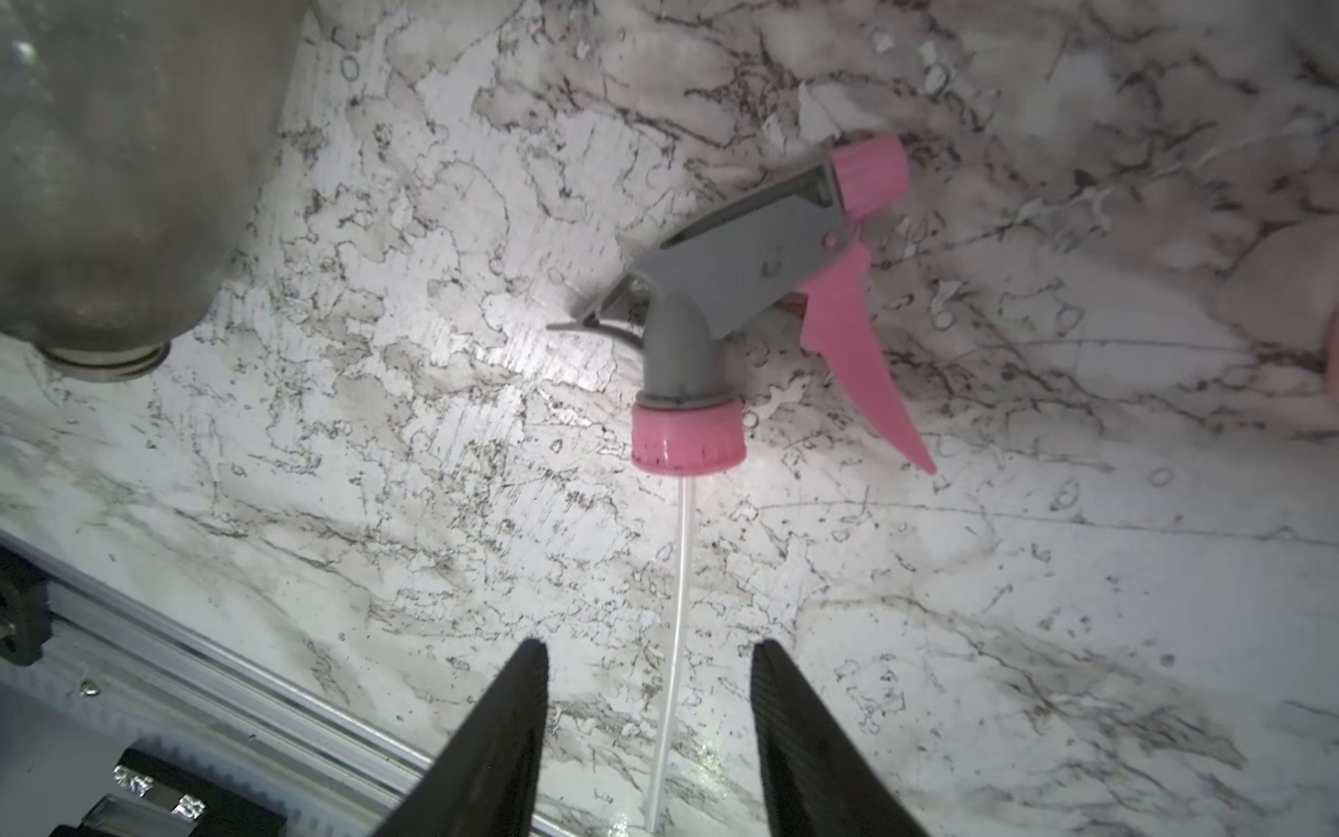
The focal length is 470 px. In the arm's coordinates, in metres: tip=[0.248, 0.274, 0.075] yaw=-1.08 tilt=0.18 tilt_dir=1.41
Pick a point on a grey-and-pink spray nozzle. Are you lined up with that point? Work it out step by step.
Grey-and-pink spray nozzle: at (778, 242)
Where the gripper would land: (683, 506)
Gap right in the picture ≈ 0.021 m
Gap up in the picture ≈ 0.077 m
Picture right, in the arm's axes = (cos(yaw), sin(yaw)) = (cos(-1.08), sin(-1.08)) = (0.471, -0.882)
Picture up, in the arm's axes = (-sin(yaw), cos(yaw)) = (0.882, 0.471)
Move = gap right × picture right + gap up × picture up = 0.021 × (0.471, -0.882) + 0.077 × (0.882, 0.471) = (0.078, 0.018) m
New position = tip + move = (0.248, 0.274) + (0.078, 0.018) = (0.326, 0.292) m
Distance to move = √(0.078² + 0.018²) = 0.080 m
Lined up (within 0.02 m)? 0.080 ≥ 0.02, so no
